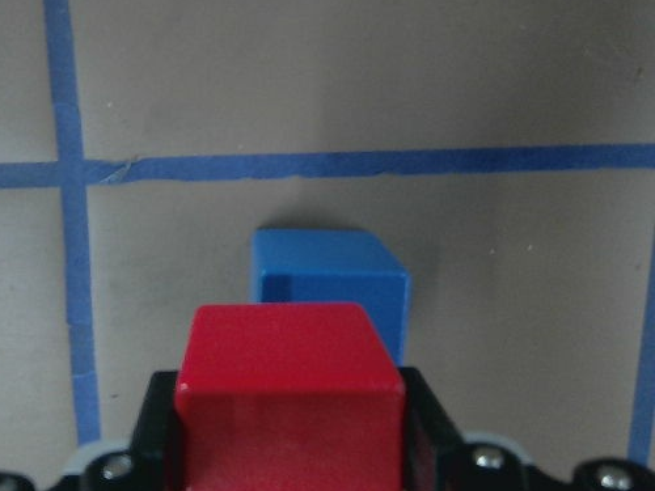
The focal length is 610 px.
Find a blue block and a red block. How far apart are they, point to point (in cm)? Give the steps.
Blue block: at (332, 272), depth ~ 19.5 cm
Red block: at (288, 392), depth ~ 13.7 cm
Difference across the image ~ 2.6 cm
Depth difference = 19.5 - 13.7 = 5.8 cm
Straight-line distance = sqrt(difference across the image**2 + depth difference**2) = sqrt(2.6**2 + 5.8**2) = 6.4 cm
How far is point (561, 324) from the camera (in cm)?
25.1
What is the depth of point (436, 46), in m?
0.23
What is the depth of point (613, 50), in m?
0.23
